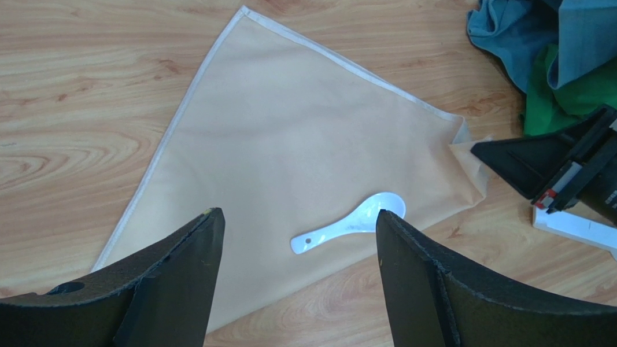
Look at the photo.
- From the camera, how far is the point at (566, 244)? Round it. Use a full sentence.
- Along the camera's viewing axis, the point at (566, 244) is 53 centimeters out.
- quick q: the point at (391, 19) farther from cam than the point at (273, 327)? True or false?
- True
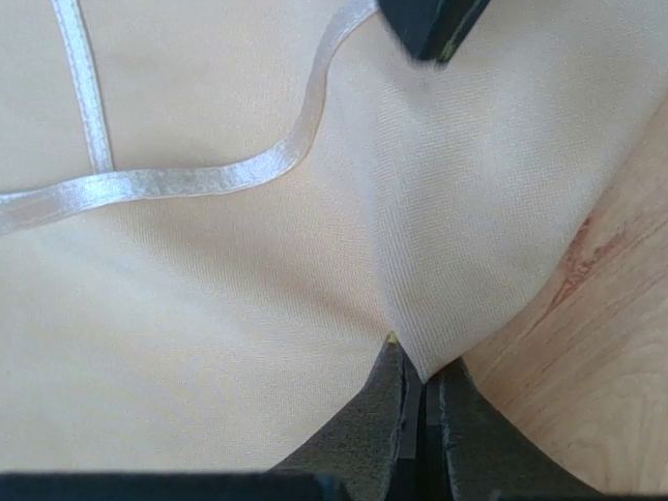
- From the camera, how far is the point at (69, 226)? Round it. Use a full sentence.
- Along the camera's viewing axis, the point at (69, 226) is 20 centimeters out.
- quick q: the point at (174, 273) farther from cam than the point at (626, 240)? True or false?
- True
